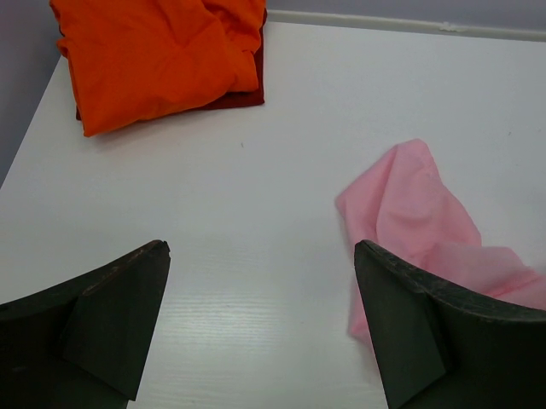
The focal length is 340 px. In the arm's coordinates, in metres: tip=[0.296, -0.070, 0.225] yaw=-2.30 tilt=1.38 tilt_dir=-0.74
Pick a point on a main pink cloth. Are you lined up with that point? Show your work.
Main pink cloth: at (398, 206)
Where the gripper would land if lowered vertically: (261, 323)
Gap right in the image ≈ 0.160 m
Gap up in the image ≈ 0.131 m
Image right, in the arm's axes = (cos(yaw), sin(yaw)) = (cos(-2.30), sin(-2.30)) = (-0.666, -0.746)
Image up, in the arm's axes = (-sin(yaw), cos(yaw)) = (0.746, -0.666)
Move = gap right × image right + gap up × image up = 0.160 × (-0.666, -0.746) + 0.131 × (0.746, -0.666) = (-0.009, -0.207) m
New position = tip + move = (0.296, -0.070) + (-0.009, -0.207) = (0.287, -0.277) m
Distance to move = √((-0.009)² + (-0.207)²) = 0.207 m
Lined up (within 0.02 m)? 0.207 ≥ 0.02, so no
